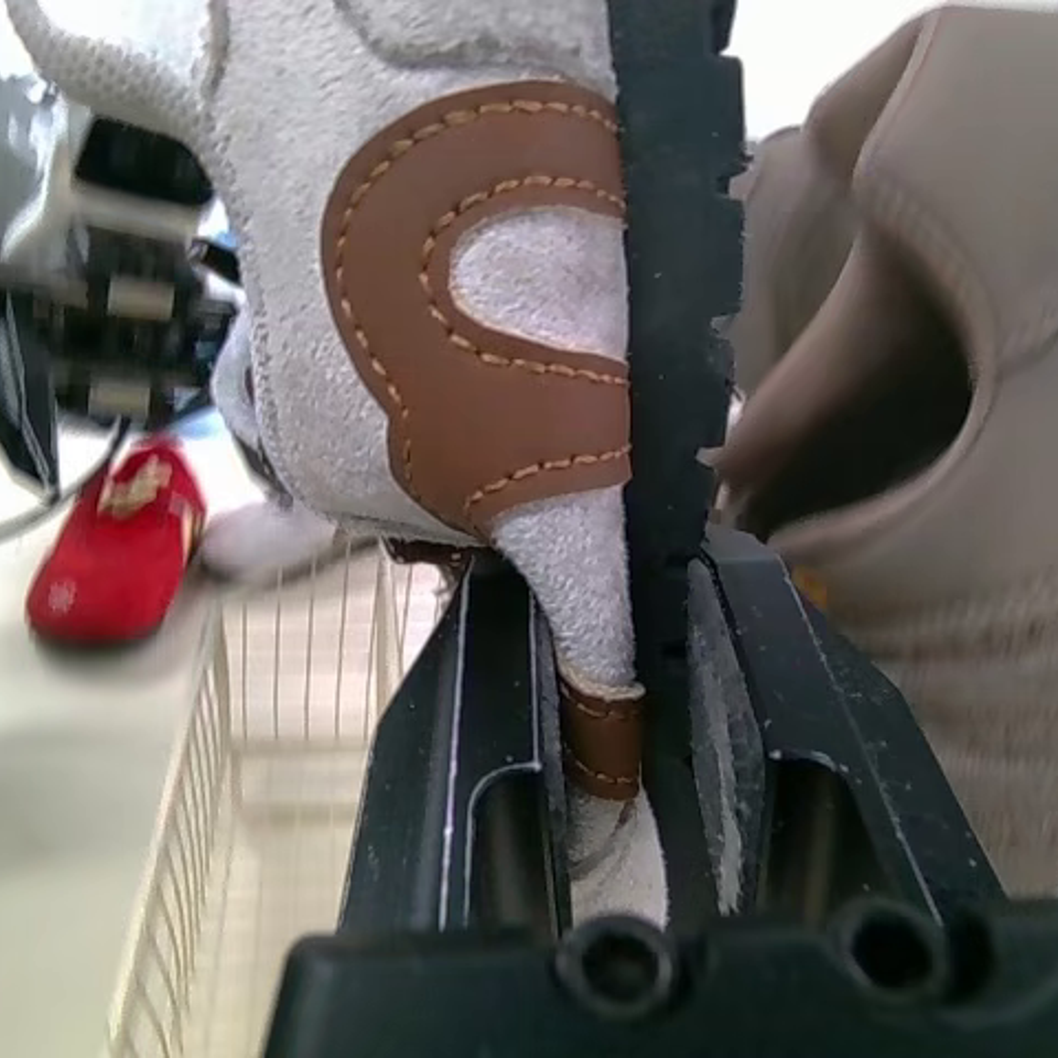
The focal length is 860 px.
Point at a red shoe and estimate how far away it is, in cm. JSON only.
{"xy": [106, 585], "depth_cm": 45.1}
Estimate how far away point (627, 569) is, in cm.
7.9
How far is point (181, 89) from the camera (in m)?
0.064
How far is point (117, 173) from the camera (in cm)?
25.8
